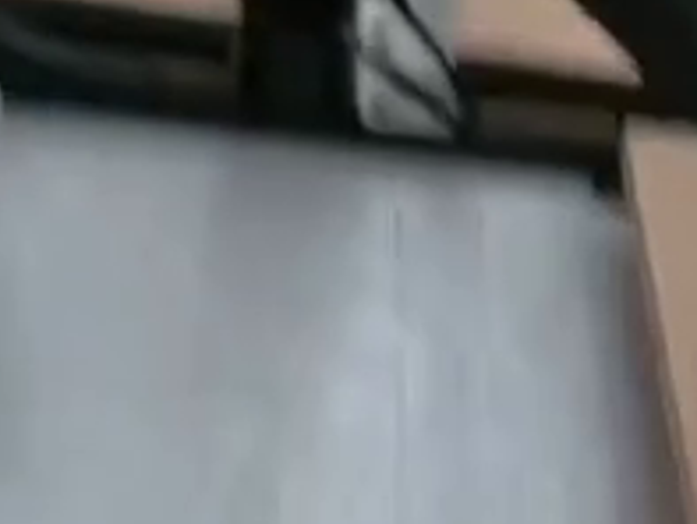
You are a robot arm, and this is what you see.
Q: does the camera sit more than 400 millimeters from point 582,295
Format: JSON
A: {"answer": true}
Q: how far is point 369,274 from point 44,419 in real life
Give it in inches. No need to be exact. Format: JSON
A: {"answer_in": 6}
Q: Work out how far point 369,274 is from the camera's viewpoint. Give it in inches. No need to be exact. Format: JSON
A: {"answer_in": 21}
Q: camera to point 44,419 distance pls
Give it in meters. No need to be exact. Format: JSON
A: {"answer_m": 0.46}
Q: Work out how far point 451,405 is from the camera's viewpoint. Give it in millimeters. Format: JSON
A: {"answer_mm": 484}
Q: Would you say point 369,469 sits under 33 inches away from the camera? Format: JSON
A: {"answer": true}
